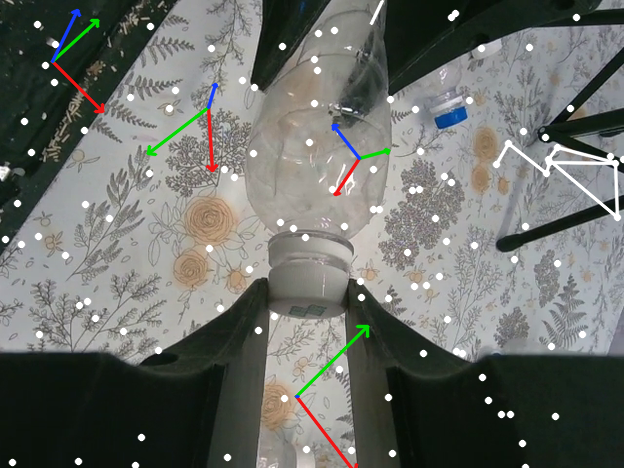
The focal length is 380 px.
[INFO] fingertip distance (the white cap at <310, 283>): 0.022 m
